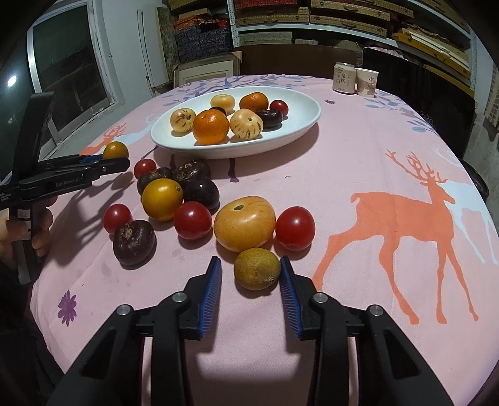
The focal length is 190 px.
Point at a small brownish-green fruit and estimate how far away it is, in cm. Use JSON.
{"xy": [256, 268], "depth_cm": 10.8}
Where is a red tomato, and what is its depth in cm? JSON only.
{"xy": [295, 229], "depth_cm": 12.2}
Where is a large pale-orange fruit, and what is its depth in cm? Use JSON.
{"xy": [245, 223], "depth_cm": 12.2}
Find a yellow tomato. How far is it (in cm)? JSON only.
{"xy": [162, 199], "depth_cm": 14.6}
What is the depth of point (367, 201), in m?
0.158
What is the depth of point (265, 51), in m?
1.019
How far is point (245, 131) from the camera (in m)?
0.212
